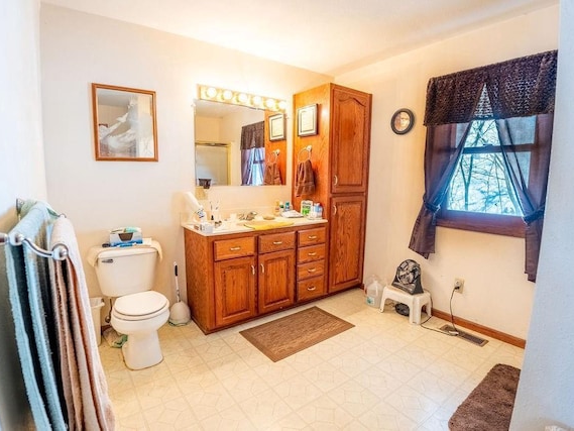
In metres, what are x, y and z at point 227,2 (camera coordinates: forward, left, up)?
(2.05, 0.41, 1.47)

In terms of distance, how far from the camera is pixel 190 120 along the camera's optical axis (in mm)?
2696

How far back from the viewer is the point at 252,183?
10.4 feet

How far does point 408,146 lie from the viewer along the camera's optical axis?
297 cm

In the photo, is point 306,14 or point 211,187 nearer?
point 306,14

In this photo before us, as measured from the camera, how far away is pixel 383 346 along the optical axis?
7.78ft

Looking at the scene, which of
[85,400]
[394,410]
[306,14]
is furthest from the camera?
[306,14]

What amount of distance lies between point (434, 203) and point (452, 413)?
1.64m

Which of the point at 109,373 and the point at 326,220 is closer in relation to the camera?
the point at 109,373

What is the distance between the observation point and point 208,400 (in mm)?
1779

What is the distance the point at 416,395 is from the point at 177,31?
127 inches

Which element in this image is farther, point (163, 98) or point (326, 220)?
point (326, 220)

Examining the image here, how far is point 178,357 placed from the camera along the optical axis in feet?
7.14

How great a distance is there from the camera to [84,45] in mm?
2185

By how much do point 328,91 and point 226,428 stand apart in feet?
9.24

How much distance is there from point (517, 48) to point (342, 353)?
104 inches

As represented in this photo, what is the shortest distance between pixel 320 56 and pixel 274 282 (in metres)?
2.29

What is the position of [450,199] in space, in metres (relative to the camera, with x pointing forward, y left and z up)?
(2.71, -1.46, 0.14)

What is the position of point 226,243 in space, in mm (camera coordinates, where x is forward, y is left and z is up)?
(2429, 498, -231)

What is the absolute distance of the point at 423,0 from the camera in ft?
6.77

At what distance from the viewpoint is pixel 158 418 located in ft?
5.37

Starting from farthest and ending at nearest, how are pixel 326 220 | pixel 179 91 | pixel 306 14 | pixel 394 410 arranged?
pixel 326 220 → pixel 179 91 → pixel 306 14 → pixel 394 410

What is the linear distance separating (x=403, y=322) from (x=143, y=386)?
2172mm
